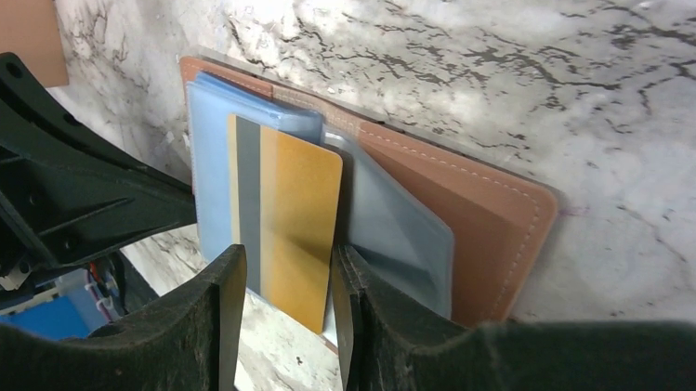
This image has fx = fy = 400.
<question>If the card holder at x=488, y=228 stays put, does the gripper need to shift left to align with it? Write 1 for yes and 0 for no.</question>
<answer>0</answer>
<question>Direction check: does moving the card holder at x=488, y=228 to the gold card at x=293, y=209 mean going left or right in the image?</question>
<answer>left</answer>
